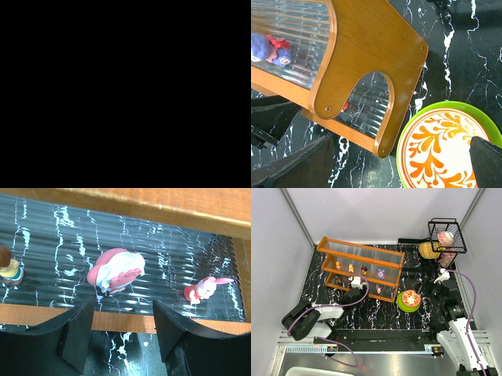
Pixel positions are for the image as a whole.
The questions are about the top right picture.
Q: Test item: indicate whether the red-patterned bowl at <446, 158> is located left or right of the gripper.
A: right
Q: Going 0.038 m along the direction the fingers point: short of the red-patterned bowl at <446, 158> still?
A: yes
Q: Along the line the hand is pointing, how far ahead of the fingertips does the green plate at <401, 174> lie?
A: 0.048 m
